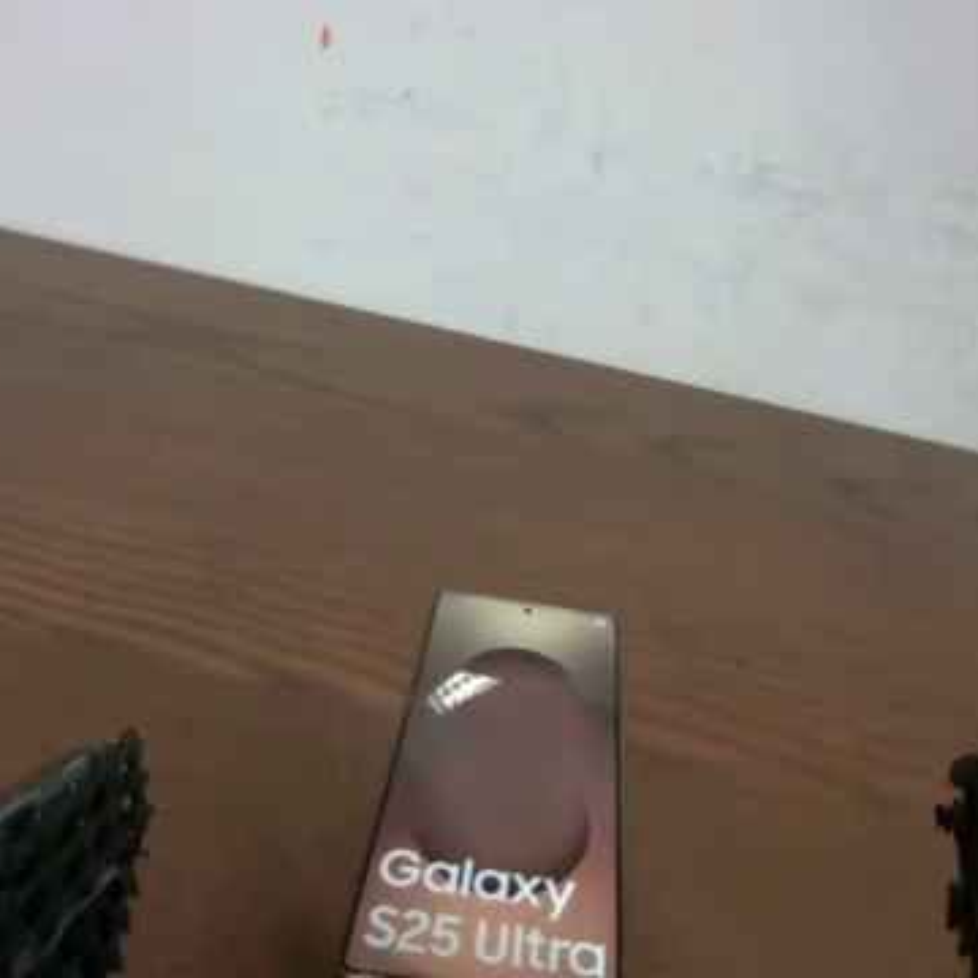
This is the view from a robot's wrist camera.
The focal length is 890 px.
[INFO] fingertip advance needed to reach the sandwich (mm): No sandwich visible.
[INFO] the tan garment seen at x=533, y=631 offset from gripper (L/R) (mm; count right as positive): Not visible.
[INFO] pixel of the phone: x=503, y=734
